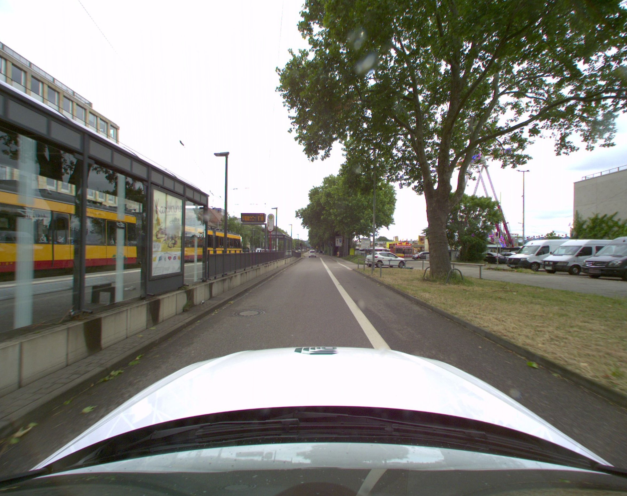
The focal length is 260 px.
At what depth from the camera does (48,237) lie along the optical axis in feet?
35.3

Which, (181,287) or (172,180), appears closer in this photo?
(172,180)

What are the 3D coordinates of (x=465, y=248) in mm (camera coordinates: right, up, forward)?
(19470, -80, 33311)

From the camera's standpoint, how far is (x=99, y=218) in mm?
13230

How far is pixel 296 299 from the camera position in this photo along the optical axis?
8144 mm

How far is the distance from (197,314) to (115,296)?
160 cm

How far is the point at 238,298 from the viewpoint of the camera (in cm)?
857

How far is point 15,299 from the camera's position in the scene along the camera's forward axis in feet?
9.88

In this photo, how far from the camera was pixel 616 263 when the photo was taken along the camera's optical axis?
14188mm

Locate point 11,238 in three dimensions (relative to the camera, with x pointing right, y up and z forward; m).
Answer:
(-13.49, 0.43, 11.43)

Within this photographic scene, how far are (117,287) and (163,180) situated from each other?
2.37 meters

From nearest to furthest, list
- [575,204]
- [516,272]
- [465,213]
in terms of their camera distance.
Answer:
[516,272] → [465,213] → [575,204]

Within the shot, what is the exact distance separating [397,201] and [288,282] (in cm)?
4496

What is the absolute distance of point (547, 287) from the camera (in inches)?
404

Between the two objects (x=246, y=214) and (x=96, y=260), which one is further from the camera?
(x=246, y=214)

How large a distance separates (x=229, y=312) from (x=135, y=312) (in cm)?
225

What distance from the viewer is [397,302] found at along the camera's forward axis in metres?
7.42

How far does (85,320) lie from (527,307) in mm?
8796

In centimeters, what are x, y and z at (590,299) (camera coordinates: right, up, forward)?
(772, -143, 725)

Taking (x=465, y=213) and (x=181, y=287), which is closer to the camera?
(x=181, y=287)

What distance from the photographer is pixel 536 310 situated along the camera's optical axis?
5946 millimetres

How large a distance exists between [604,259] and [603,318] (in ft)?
45.8

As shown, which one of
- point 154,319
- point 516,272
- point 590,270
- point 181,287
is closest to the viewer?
point 154,319
